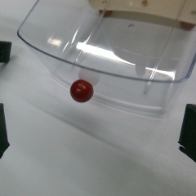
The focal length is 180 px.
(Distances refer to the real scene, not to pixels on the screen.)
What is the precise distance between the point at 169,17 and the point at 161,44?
26 mm

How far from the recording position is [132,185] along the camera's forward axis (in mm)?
126

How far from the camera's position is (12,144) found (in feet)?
0.494

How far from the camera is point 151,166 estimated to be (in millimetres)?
131

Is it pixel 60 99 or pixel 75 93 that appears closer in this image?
pixel 75 93

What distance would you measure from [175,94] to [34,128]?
12.7cm

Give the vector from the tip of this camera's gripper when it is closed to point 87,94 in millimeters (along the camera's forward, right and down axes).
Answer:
(17, -4, -9)

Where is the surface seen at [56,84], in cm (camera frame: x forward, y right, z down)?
(17.9, -4.3, -1.4)

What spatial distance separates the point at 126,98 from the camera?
161 millimetres

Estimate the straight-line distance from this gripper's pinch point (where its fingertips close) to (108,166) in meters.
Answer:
0.051

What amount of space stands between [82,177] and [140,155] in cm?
4.6

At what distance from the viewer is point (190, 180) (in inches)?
4.89

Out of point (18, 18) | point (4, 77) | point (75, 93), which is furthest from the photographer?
point (18, 18)

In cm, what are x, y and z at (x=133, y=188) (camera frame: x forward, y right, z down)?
(12.5, 2.4, 6.2)

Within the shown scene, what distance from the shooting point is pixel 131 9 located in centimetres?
19.5

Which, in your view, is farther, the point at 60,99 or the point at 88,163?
the point at 60,99

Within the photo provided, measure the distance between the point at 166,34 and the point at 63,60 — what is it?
11.3cm

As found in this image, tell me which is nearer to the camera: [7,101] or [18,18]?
[7,101]

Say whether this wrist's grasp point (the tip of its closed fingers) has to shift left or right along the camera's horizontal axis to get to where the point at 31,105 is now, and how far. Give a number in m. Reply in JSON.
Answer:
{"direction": "left", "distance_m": 0.062}

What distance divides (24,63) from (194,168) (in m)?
0.189

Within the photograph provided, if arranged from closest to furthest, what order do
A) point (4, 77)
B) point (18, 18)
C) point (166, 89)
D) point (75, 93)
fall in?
point (75, 93)
point (166, 89)
point (4, 77)
point (18, 18)

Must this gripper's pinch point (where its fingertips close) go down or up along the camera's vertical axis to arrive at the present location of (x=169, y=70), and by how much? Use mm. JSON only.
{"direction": "up", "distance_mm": 32}

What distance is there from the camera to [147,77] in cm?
17.1

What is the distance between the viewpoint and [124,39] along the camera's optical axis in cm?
19.9

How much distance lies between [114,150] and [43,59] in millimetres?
129

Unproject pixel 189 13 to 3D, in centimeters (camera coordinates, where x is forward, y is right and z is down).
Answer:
(18.2, 8.7, -8.2)

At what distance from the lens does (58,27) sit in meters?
0.225
